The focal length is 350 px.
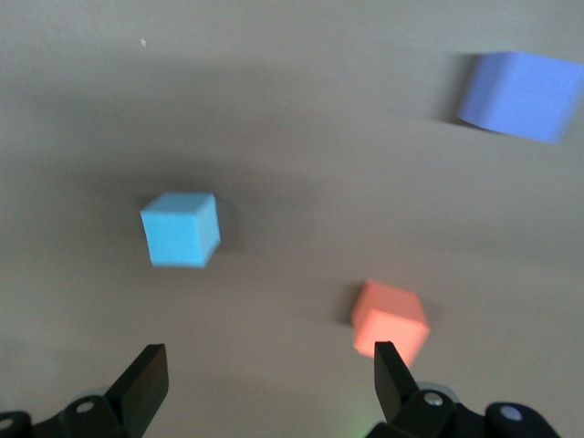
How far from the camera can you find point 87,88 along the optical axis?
36.9 cm

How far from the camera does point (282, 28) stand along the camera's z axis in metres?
0.329

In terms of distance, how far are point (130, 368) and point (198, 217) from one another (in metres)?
0.239

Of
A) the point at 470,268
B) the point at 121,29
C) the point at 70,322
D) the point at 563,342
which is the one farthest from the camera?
the point at 70,322

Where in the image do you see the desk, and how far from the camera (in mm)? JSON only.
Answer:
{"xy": [301, 356], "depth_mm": 498}

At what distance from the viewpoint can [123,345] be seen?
52.3 centimetres

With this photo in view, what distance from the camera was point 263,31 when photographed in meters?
0.332

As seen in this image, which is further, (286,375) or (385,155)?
(286,375)

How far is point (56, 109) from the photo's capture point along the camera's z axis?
381 millimetres

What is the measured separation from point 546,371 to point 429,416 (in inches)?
19.65

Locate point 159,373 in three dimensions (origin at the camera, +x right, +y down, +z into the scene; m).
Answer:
(-0.054, 0.062, 0.141)

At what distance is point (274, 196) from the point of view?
40.1 centimetres

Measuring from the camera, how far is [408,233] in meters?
0.404

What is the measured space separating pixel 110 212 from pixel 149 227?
0.363 feet

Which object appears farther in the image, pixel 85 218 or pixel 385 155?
pixel 85 218

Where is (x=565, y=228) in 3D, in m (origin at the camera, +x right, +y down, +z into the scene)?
(0.297, 0.009, 0.383)

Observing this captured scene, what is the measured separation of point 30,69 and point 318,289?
400 mm

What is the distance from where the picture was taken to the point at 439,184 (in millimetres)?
376
